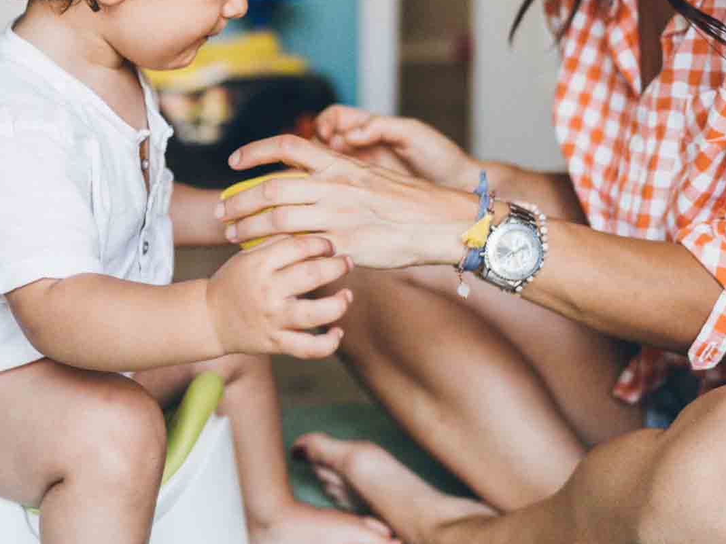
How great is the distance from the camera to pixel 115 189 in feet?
3.31

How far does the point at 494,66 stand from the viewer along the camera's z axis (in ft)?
8.22

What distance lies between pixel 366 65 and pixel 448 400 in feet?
5.81

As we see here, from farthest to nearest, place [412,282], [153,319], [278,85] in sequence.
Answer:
[278,85] > [412,282] > [153,319]

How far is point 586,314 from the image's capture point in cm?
106

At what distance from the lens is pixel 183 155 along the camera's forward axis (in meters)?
2.70

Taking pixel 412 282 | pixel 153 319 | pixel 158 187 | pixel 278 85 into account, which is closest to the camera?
pixel 153 319

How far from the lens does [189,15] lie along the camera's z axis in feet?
3.25

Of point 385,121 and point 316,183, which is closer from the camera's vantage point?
point 316,183

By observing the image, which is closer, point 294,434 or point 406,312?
point 406,312

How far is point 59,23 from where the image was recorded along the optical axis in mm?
1010

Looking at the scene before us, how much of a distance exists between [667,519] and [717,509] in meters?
0.04

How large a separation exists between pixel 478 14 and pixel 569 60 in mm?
1316

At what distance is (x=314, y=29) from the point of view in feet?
9.84

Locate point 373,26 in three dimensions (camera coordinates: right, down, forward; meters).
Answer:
(0.02, -0.56, 2.91)

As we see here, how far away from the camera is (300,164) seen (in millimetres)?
1032

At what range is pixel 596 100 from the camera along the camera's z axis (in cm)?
129

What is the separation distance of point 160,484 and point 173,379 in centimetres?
19

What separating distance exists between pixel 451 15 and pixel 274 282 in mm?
4252

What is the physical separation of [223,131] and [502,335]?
4.87 feet

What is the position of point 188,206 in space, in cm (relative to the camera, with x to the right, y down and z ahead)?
(-16, -6, 120)

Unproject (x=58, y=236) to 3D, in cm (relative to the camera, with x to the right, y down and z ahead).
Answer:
(-21, -2, 88)

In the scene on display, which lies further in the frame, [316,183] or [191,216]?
[191,216]
